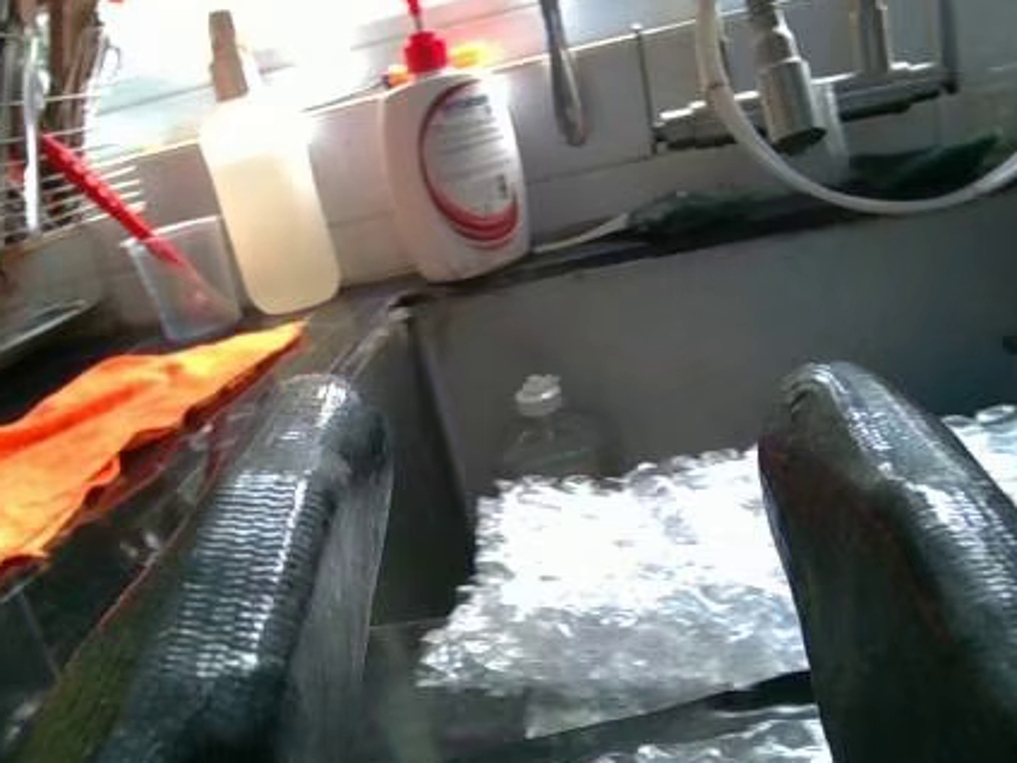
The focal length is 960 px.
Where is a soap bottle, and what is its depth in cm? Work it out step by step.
Pixel: (459, 161)
Endpoints: (388, 141), (510, 116)
Size in pixels = sqrt((510 - 388)**2 + (141 - 116)**2) = 125 px
Real size ~ 8.5 cm
Depth = focal length * real size / size in pixels = 960 * 8.5 / 125 = 65.3 cm
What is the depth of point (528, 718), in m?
0.18
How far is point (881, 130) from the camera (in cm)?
61.5
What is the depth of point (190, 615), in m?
0.06
